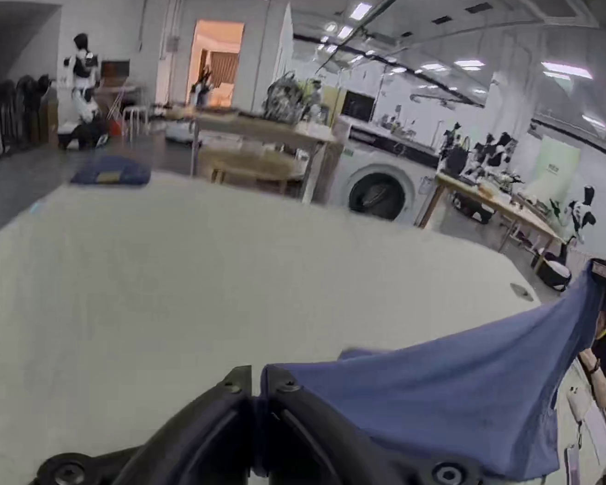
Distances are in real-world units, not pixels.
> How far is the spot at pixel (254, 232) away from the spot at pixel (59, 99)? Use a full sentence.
The segment joining the spot at pixel (254, 232) and the spot at pixel (59, 99) has a length of 190.4in.
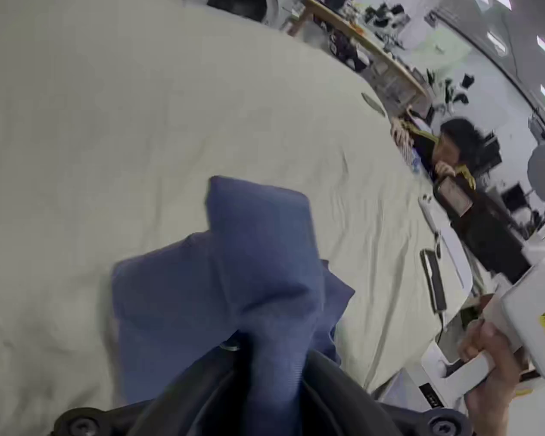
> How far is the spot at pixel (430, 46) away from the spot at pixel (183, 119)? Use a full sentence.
The segment joining the spot at pixel (430, 46) and the spot at pixel (183, 119) has a length of 229.8in.
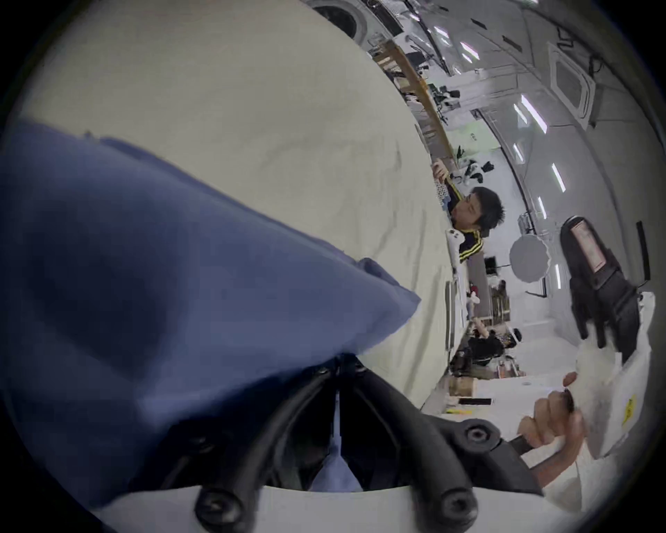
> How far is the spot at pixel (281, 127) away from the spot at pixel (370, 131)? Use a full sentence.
The segment joining the spot at pixel (281, 127) and the spot at pixel (370, 131) has a length of 6.9in.
